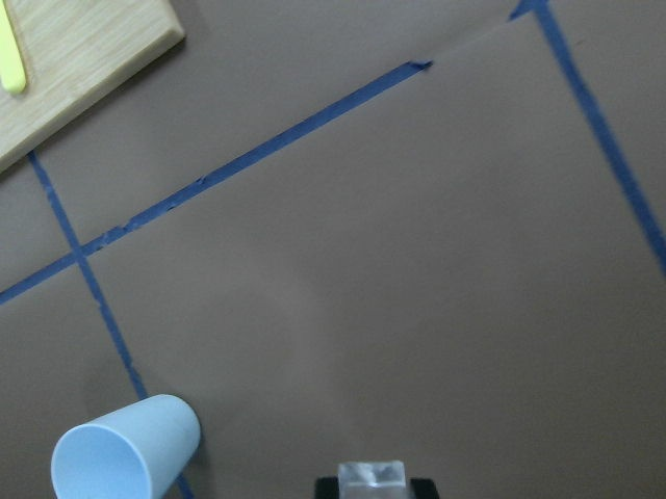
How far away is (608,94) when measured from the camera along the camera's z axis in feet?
0.970

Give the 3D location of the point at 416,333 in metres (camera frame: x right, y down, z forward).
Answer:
(0.058, 0.060, 0.336)

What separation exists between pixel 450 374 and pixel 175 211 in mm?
238

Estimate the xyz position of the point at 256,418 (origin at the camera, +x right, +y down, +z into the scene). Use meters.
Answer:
(-0.060, 0.132, 0.372)

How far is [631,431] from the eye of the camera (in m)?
0.308

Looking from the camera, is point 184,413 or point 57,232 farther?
point 57,232

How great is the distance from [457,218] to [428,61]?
0.349 ft

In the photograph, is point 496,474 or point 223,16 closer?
point 496,474

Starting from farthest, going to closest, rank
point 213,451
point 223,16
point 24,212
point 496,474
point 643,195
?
point 24,212
point 213,451
point 223,16
point 496,474
point 643,195

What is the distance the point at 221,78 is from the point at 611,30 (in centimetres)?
26.1

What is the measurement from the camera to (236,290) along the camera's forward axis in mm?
367

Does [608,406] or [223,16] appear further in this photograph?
[223,16]

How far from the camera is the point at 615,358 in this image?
30.7 centimetres

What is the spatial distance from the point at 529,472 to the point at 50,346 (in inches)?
15.52

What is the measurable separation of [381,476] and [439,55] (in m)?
0.264

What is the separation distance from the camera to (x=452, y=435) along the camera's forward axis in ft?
1.102

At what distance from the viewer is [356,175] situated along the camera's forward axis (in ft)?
1.107

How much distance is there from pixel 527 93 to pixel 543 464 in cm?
24.6

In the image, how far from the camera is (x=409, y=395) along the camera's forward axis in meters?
0.341

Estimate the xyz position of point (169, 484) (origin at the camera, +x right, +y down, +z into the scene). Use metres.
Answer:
(-0.114, 0.163, 0.331)

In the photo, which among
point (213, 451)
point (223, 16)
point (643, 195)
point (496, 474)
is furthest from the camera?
point (213, 451)

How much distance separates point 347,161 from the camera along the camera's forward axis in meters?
0.338

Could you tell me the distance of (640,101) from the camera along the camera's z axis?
292 millimetres
